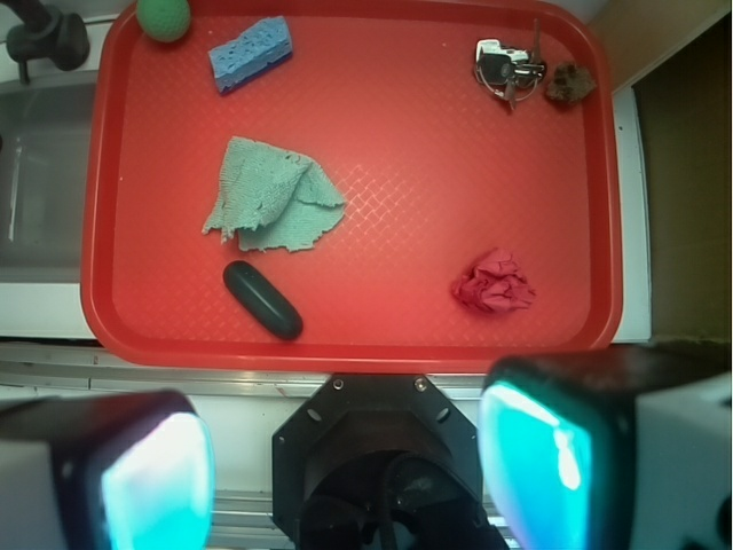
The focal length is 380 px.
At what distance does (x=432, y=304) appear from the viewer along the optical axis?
290 millimetres

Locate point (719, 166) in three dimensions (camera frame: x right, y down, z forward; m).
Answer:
(0.275, -0.084, 0.248)

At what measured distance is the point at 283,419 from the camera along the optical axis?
11.15 inches

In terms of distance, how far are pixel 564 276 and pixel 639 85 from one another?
0.199 metres

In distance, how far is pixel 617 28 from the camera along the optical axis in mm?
275

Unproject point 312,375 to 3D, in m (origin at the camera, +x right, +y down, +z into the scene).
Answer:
(-0.027, 0.072, 0.285)

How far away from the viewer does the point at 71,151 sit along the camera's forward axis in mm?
293

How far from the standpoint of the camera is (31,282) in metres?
0.286

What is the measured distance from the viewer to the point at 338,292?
0.288m

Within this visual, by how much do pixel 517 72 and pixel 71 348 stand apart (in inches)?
16.31

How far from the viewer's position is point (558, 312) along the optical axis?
0.962ft

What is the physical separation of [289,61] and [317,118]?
0.055 metres

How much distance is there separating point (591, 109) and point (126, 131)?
0.381 metres

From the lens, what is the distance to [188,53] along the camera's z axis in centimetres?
29.8

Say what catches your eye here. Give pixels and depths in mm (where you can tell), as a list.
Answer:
- sponge (250, 52): 278 mm
- ball (164, 17)
